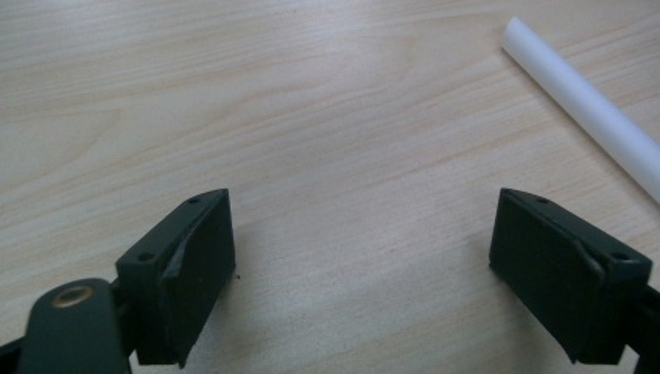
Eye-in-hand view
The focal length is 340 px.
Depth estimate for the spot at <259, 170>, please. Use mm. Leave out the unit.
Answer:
123
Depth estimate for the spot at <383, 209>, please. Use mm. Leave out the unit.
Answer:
116
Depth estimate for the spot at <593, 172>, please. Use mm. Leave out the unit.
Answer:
124
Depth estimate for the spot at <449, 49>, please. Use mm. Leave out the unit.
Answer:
154
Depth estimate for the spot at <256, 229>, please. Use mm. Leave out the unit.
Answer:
112
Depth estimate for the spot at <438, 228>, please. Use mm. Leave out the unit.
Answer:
113
